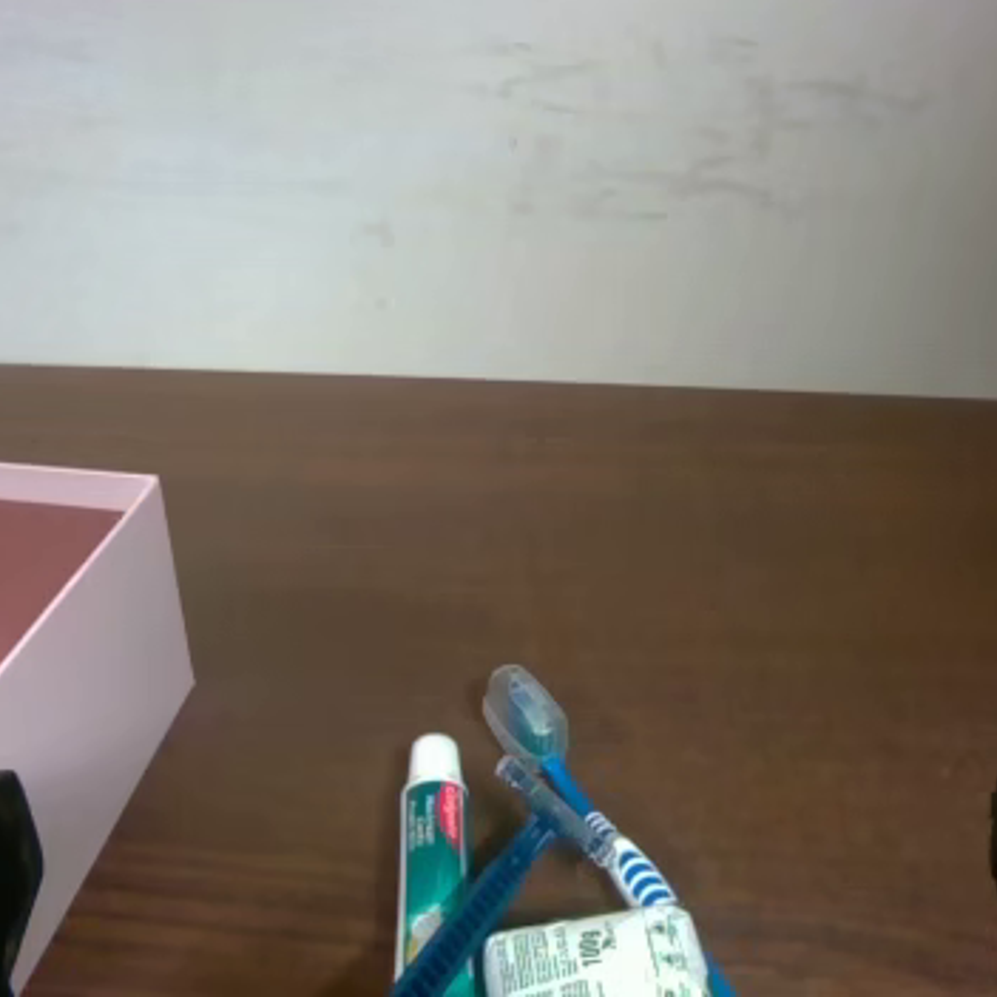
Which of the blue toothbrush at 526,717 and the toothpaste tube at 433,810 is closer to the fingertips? The nearer one: the toothpaste tube.
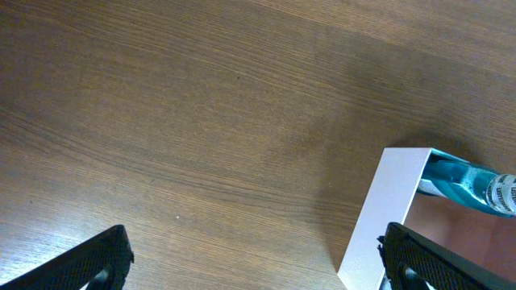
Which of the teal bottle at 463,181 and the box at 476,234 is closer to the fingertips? The nearer one: the teal bottle.
